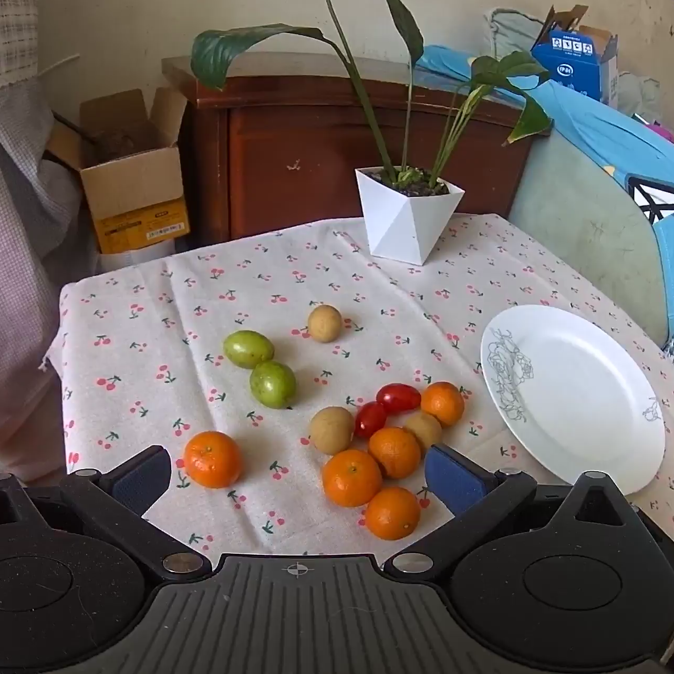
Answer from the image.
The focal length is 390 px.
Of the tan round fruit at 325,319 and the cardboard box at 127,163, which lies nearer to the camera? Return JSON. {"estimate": "tan round fruit"}
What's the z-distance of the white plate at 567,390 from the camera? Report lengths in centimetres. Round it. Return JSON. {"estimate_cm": 28}
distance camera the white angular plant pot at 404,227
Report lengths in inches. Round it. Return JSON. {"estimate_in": 14}
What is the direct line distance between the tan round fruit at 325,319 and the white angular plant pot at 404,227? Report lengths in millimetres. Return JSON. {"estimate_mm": 145}
